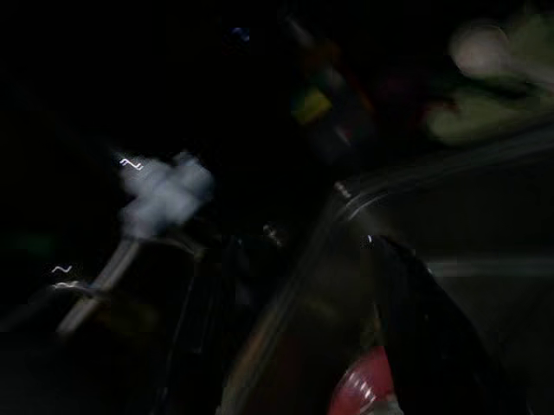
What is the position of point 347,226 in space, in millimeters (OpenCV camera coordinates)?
(113, 39, 554)

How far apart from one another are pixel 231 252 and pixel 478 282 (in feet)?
1.616

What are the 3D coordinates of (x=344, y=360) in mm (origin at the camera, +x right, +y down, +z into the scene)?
(100, 229, 507)

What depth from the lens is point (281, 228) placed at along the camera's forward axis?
2.001 feet

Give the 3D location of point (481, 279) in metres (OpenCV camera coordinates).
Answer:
(0.284, 0.107, 0.482)

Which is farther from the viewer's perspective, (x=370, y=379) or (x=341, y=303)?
(x=341, y=303)

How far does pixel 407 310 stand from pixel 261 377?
41.5cm

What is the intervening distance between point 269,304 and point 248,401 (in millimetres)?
127

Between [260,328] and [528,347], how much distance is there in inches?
12.46

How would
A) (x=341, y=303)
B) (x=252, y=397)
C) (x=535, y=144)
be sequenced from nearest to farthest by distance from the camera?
(x=535, y=144)
(x=252, y=397)
(x=341, y=303)

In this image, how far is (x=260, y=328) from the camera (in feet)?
1.588

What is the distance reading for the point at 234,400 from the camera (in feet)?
1.390

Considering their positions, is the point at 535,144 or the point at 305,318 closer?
the point at 535,144

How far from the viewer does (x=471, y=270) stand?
0.498 metres

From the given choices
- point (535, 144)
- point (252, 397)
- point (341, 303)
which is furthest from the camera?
point (341, 303)

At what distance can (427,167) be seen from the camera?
45.7cm

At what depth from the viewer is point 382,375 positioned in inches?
16.67

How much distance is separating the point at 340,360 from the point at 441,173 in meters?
0.294

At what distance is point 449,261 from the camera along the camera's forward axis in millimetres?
520

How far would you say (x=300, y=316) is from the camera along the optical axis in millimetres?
491

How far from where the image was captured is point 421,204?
0.491 metres

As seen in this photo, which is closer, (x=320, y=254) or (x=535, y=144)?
(x=535, y=144)

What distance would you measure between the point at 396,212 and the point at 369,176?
0.070m
